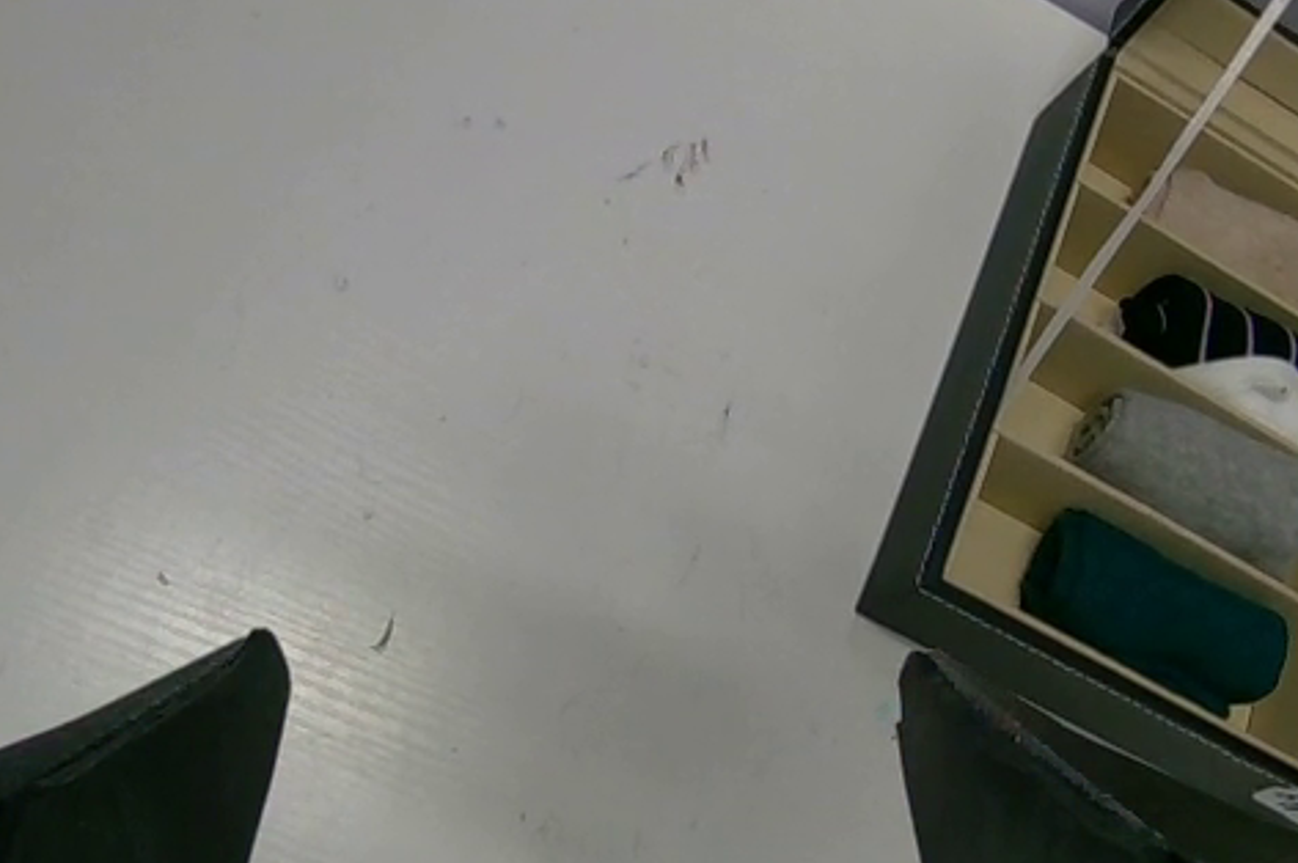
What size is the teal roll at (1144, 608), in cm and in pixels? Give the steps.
True size: about 9.4 cm
Opposite edges: (1037, 551), (1277, 680)
Size in pixels = sqrt((1277 - 1037)^2 + (680 - 551)^2) = 272 px
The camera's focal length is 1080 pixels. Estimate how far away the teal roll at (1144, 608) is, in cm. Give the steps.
Distance = focal length * true size / size in pixels = 1080 * 9.4 / 272 = 37.3 cm
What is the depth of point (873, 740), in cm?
37.8
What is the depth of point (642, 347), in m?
0.389
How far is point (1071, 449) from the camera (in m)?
0.409
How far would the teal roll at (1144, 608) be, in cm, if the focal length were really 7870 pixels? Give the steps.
Distance = focal length * true size / size in pixels = 7870 * 9.4 / 272 = 272.0 cm
